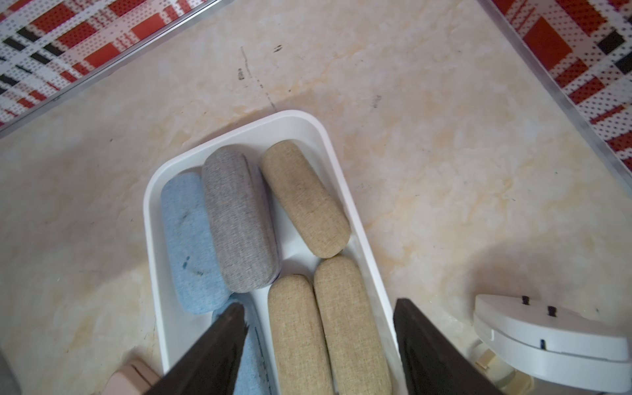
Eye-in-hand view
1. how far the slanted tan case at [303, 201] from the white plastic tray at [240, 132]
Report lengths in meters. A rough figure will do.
0.12 meters
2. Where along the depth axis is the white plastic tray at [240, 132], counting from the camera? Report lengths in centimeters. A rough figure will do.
28 centimeters
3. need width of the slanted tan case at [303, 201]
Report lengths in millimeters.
60 millimeters
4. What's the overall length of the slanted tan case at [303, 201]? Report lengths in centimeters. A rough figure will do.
16 centimeters
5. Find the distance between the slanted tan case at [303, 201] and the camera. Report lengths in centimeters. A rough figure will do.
29 centimeters
